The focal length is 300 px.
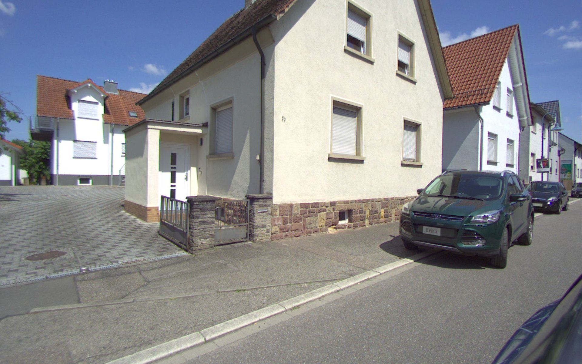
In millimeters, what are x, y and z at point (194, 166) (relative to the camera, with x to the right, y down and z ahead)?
(-2892, -348, 9402)

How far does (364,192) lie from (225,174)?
3965mm

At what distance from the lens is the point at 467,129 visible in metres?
15.0

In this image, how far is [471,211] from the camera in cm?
503

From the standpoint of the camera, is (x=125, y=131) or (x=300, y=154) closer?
(x=300, y=154)

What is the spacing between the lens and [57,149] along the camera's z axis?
69.0 feet

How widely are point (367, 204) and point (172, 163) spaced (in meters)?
5.89

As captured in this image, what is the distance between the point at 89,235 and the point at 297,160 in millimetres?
4810

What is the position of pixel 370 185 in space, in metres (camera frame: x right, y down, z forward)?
(2.46, 0.20, 8.86)

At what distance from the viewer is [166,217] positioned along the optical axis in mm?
6392

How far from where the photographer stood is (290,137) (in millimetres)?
6790

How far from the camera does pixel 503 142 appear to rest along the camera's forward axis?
17.0 m

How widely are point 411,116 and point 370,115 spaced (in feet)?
8.01

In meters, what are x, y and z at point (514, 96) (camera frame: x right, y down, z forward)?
(13.97, -4.84, 18.51)

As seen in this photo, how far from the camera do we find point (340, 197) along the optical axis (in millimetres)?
7963

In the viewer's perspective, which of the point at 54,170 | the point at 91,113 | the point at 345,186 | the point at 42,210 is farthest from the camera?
the point at 91,113

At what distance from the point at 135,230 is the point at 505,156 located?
19.3 metres

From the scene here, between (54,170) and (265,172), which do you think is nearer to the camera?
(265,172)

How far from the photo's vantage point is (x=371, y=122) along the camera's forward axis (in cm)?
878

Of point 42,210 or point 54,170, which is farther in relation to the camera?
point 54,170

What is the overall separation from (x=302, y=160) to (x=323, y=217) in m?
1.49

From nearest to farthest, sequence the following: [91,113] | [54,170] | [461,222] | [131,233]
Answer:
1. [461,222]
2. [131,233]
3. [54,170]
4. [91,113]

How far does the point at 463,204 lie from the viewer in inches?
212
